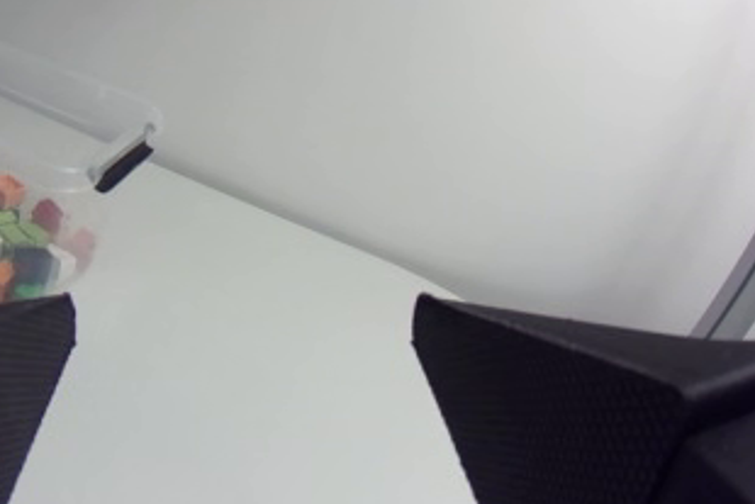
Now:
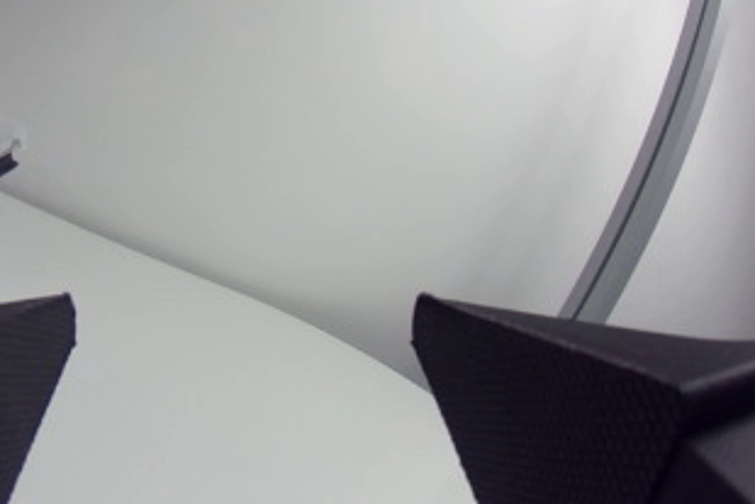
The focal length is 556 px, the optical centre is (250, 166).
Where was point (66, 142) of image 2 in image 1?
[205, 111]
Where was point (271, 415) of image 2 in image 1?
[407, 415]
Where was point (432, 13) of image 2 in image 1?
out of view
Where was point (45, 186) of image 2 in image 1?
[182, 155]
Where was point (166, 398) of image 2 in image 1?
[302, 397]
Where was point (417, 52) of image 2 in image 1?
[576, 21]
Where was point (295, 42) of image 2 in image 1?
[448, 7]
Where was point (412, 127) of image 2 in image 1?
[569, 103]
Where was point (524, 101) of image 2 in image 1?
[683, 78]
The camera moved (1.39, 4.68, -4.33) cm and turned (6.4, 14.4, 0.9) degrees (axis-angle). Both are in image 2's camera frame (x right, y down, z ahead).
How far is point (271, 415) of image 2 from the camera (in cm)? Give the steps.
In image 1: (407, 415)
Lens distortion: too large to triangulate
Depth by eye ~ 55.3 cm
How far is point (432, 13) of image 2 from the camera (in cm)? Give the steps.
In image 1: out of view, so can't triangulate
Depth by eye ~ 78.4 cm
